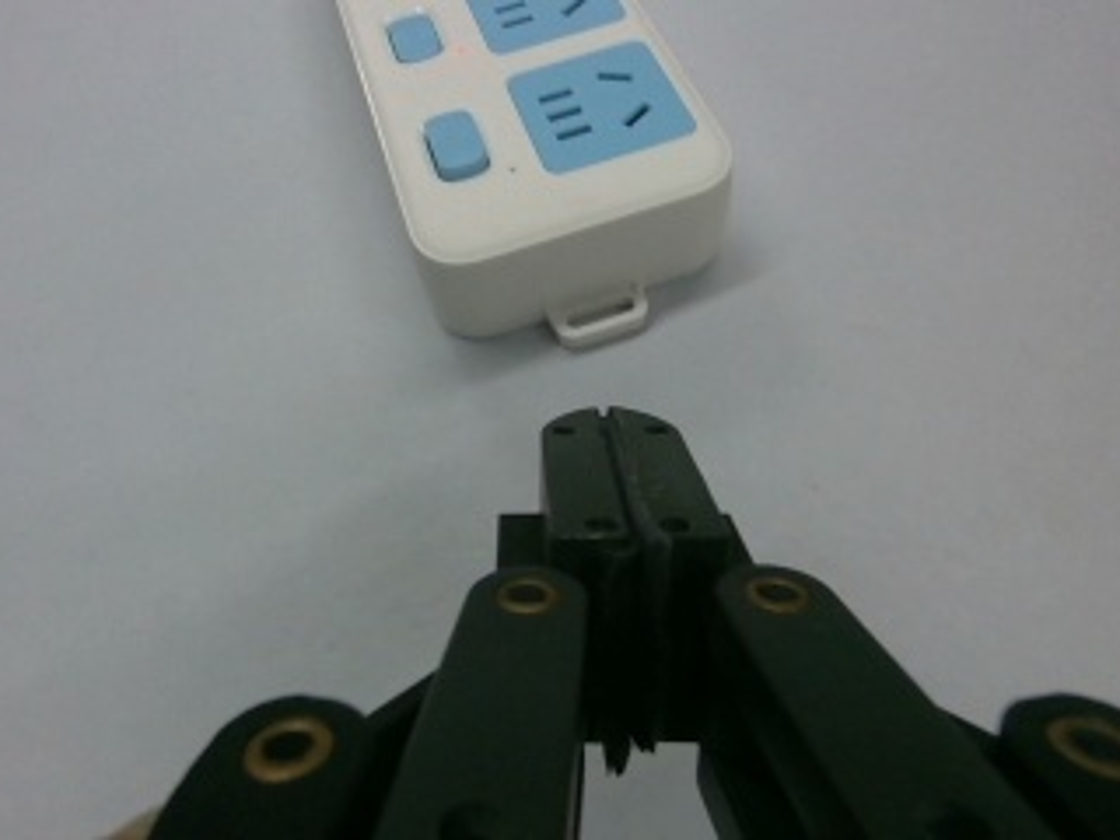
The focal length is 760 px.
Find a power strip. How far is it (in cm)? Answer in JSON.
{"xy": [551, 134], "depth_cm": 16.6}
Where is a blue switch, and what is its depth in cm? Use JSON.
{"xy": [453, 131], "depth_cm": 16.8}
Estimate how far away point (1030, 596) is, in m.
0.14
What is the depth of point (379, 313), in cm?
18.5
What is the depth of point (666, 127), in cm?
16.3
